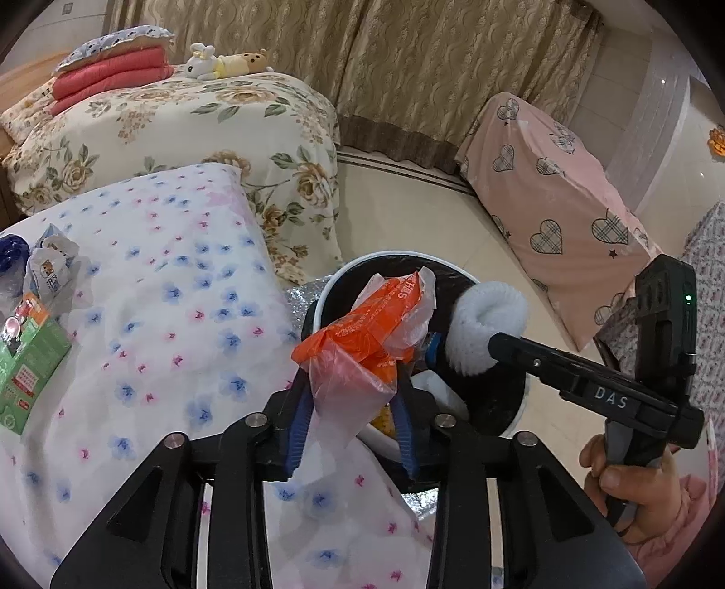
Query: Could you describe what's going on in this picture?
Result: Black gripper jaws are holding a crumpled orange and clear plastic wrapper above a round bin with a dark lining. To the left is a surface covered in a white cloth with small blue and pink prints, and behind it is a bed with floral bedding and stuffed toys. On the right, a hand holds a black handle attached to an arm marked DAS.
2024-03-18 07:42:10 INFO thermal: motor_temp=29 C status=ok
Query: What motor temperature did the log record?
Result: The log recorded a motor temperature of 29 C.
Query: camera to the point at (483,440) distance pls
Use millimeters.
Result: 68 millimetres.
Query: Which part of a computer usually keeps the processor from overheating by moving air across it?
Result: The cooling fan
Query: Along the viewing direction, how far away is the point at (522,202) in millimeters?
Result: 1237 millimetres.
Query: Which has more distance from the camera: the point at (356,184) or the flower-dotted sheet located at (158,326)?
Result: The point at (356,184).
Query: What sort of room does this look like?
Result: It looks like a bedroom, with a bed near the curtains and a pale tiled floor.
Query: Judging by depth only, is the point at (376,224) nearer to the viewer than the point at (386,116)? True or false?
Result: True.
